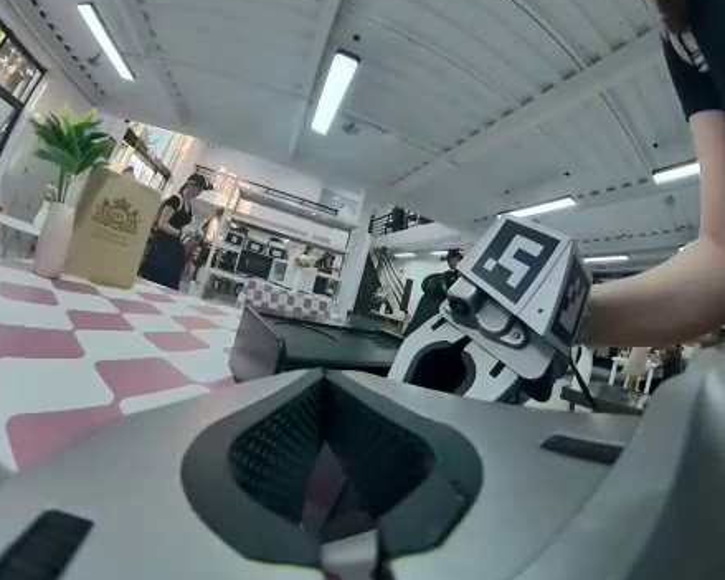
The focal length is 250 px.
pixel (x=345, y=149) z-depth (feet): 10.9
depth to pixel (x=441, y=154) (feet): 9.8
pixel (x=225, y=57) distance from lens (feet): 5.4
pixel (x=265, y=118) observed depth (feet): 9.0
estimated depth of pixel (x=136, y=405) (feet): 0.5
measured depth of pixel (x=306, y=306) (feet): 7.0
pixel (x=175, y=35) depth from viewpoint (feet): 4.2
